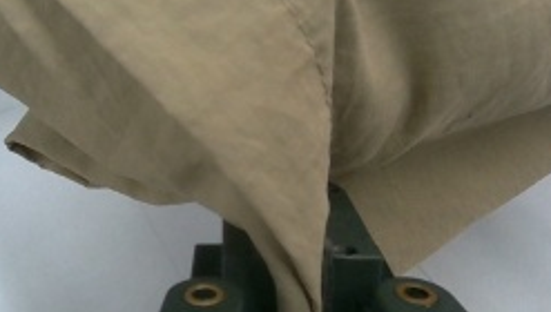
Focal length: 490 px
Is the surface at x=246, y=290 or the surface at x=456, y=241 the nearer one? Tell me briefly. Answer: The surface at x=246, y=290, by the look of it.
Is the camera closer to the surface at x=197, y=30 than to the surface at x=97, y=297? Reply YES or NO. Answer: YES.
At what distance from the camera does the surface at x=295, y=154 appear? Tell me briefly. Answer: 76 millimetres or so.
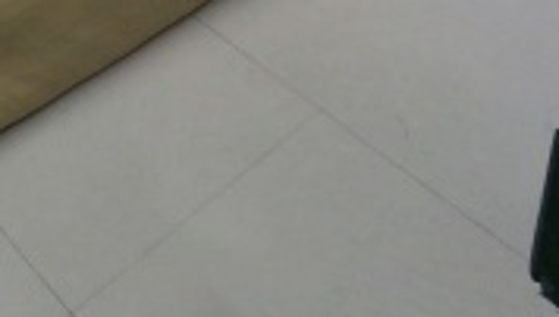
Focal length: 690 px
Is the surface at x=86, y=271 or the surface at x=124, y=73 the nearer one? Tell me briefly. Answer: The surface at x=86, y=271, by the look of it.
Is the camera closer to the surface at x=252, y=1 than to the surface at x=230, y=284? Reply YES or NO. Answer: NO.
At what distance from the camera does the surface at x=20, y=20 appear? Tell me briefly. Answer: 186 millimetres or so.
